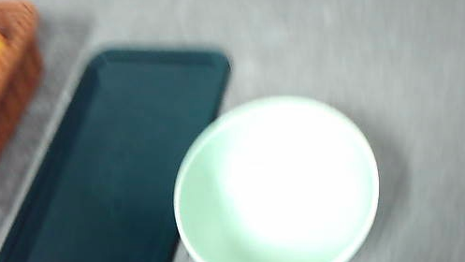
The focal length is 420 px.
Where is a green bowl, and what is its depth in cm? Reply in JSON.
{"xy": [276, 192], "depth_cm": 33.7}
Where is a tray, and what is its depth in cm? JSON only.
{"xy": [113, 178], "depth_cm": 37.7}
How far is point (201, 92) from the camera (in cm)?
38.7
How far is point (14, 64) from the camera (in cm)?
39.9
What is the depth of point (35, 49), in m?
0.436
